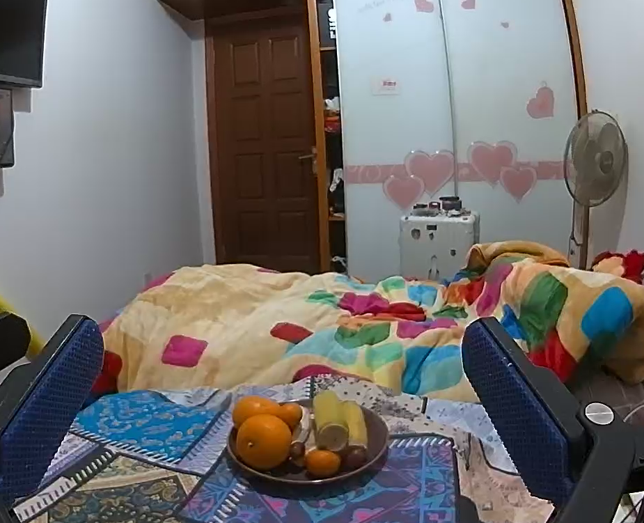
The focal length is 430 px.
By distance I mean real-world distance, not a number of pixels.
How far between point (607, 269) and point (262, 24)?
8.884 feet

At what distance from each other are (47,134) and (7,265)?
0.590m

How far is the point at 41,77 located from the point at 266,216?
1935 mm

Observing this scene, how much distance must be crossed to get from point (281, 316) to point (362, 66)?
1705mm

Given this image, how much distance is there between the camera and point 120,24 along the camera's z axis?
1.920 m

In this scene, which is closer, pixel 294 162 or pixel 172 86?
pixel 172 86

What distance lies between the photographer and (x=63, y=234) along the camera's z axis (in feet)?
5.403

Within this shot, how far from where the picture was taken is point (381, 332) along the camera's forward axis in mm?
959

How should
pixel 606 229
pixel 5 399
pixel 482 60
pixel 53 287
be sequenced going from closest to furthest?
1. pixel 5 399
2. pixel 53 287
3. pixel 606 229
4. pixel 482 60

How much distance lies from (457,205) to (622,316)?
4.839ft

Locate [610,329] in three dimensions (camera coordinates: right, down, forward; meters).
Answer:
(0.505, 0.135, 0.625)

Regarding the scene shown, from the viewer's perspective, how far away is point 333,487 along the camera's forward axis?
431 mm

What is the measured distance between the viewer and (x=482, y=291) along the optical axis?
115.7 cm

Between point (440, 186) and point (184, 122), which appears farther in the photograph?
point (184, 122)

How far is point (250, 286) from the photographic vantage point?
1216 millimetres

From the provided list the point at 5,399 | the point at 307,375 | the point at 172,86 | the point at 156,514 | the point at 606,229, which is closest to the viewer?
the point at 5,399

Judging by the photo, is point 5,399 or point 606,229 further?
point 606,229

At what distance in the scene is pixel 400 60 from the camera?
2.149 meters

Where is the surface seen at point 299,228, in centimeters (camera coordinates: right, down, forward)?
(-16.2, -23.1, 304.2)

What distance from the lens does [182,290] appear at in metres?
1.059

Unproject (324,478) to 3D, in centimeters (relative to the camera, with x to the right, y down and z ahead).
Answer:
(0.7, 24.3, 43.8)

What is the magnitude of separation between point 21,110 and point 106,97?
2.079 feet

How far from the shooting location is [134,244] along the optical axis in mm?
2256
